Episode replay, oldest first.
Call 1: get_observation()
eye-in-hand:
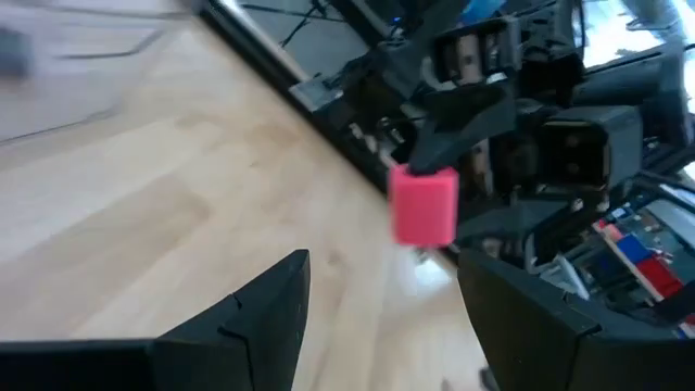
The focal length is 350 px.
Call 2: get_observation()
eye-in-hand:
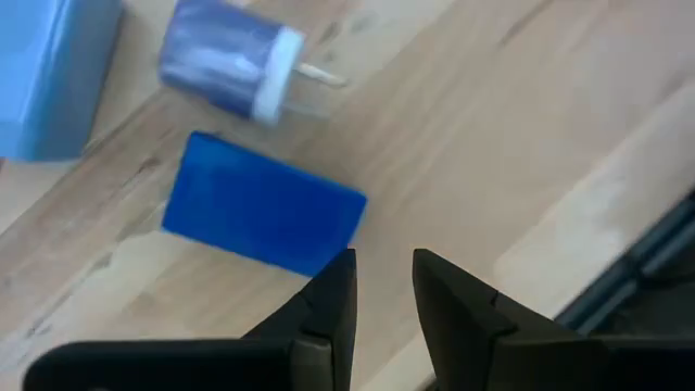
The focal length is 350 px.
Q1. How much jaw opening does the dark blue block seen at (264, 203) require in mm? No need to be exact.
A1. 36

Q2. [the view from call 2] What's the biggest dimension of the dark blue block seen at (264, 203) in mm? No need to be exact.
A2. 64

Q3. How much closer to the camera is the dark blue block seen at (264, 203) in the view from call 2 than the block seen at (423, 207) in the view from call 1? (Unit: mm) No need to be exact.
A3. 64

